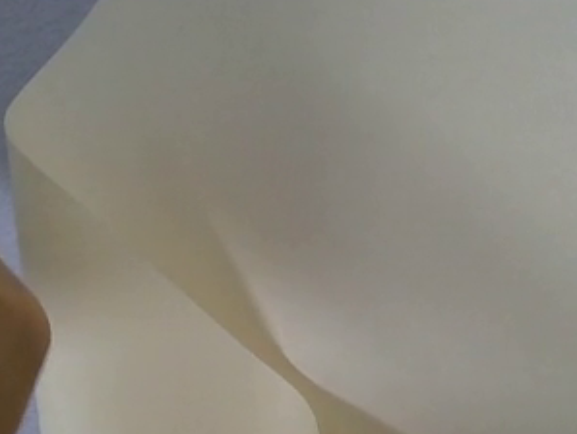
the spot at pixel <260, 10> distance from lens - 4.7 inches.
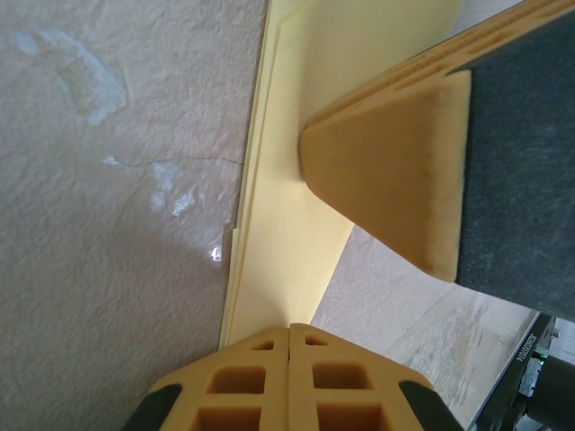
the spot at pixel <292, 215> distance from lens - 3.4 inches.
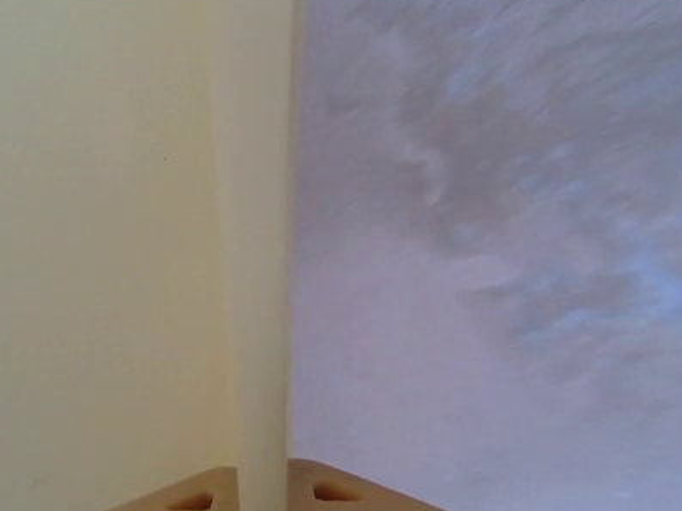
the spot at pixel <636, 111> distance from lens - 7.0 inches.
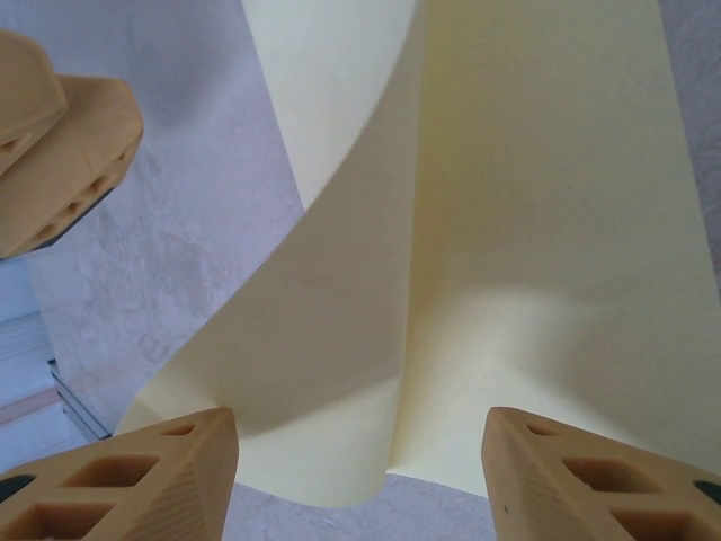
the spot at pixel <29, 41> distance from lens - 3.4 inches.
